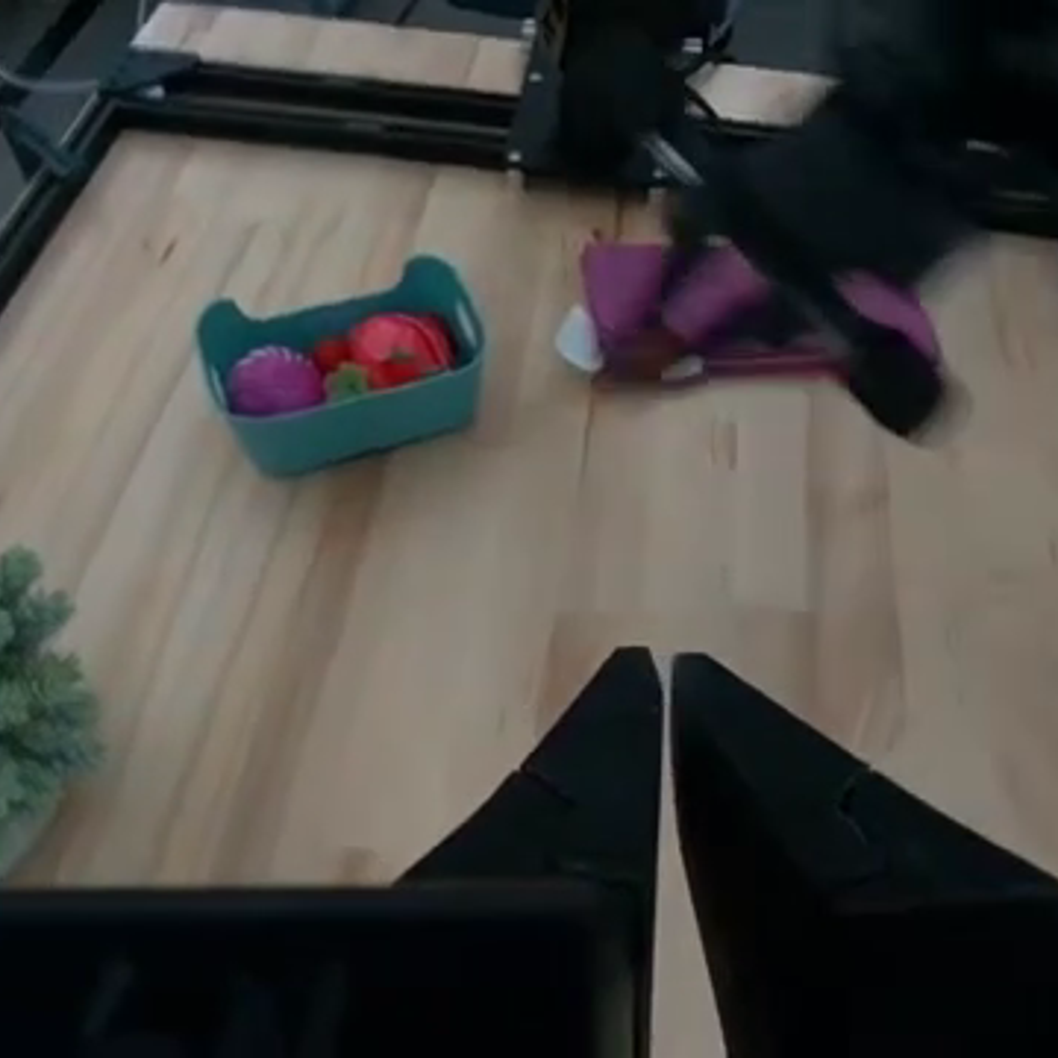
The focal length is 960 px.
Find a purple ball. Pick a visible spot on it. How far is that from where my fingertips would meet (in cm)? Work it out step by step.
Where the fingertips would meet: pixel (661, 704), depth ≈ 11.0 cm
Purple ball: pixel (277, 383), depth ≈ 52.9 cm
Forward = object depth − fingertip depth = 52.9 − 11.0 = 41.9 cm
Right of the fingertips ≈ -17.5 cm
Down from the fingertips ≈ -10.5 cm
Total distance = √(forward² + right² + down²) = √(41.9² + (-17.5)² + (-10.5)²) = 46.6 cm
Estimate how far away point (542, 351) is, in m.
0.615
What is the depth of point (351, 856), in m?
0.430
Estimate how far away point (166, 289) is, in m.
0.628
